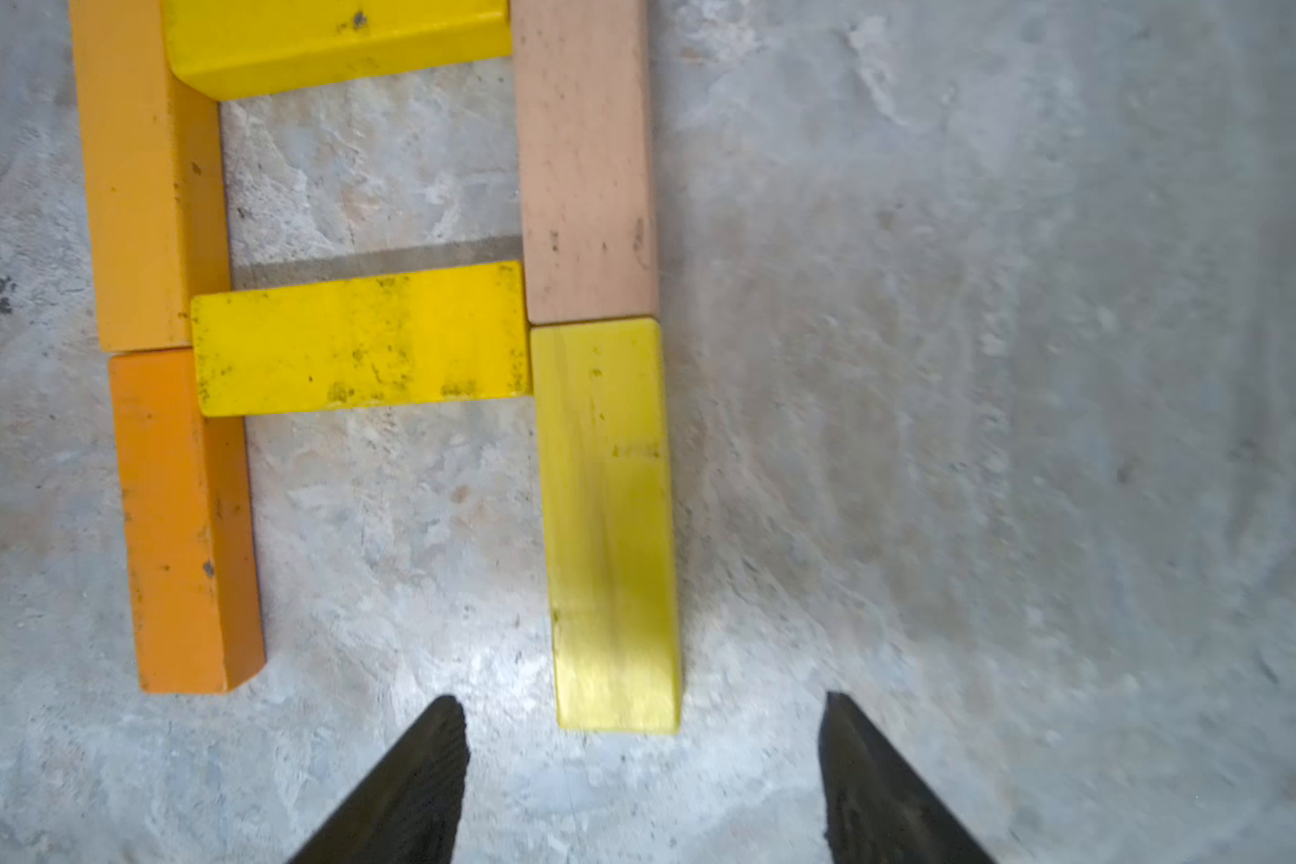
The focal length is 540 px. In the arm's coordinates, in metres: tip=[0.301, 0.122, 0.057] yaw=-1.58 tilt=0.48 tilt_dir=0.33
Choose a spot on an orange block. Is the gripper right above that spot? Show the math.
Orange block: pixel (180, 450)
Where the gripper would land: (660, 643)
Error right in the image ≈ -0.131 m
Error up in the image ≈ 0.038 m
Image right, in the arm's axes = (cos(yaw), sin(yaw)) = (cos(-1.58), sin(-1.58)) = (-0.009, -1.000)
Image up, in the arm's axes = (-sin(yaw), cos(yaw)) = (1.000, -0.009)
Move = error right * image right + error up * image up = -0.131 * (-0.009, -1.000) + 0.038 * (1.000, -0.009) = (0.039, 0.131) m
New position = tip + move = (0.301, 0.122) + (0.039, 0.131) = (0.340, 0.253) m
Distance to move = sqrt(0.039^2 + 0.131^2) = 0.137 m
Lined up (within 0.02 m)? 0.137 >= 0.02, so no
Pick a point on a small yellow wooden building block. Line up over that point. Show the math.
Small yellow wooden building block: pixel (406, 339)
Where the gripper would land: (660, 643)
Error right in the image ≈ -0.064 m
Error up in the image ≈ 0.065 m
Image right, in the arm's axes = (cos(yaw), sin(yaw)) = (cos(-1.58), sin(-1.58)) = (-0.009, -1.000)
Image up, in the arm's axes = (-sin(yaw), cos(yaw)) = (1.000, -0.009)
Move = error right * image right + error up * image up = -0.064 * (-0.009, -1.000) + 0.065 * (1.000, -0.009) = (0.066, 0.063) m
New position = tip + move = (0.301, 0.122) + (0.066, 0.063) = (0.367, 0.185) m
Distance to move = sqrt(0.066^2 + 0.063^2) = 0.091 m
Lined up before the move (within 0.02 m)? 0.091 >= 0.02, so no
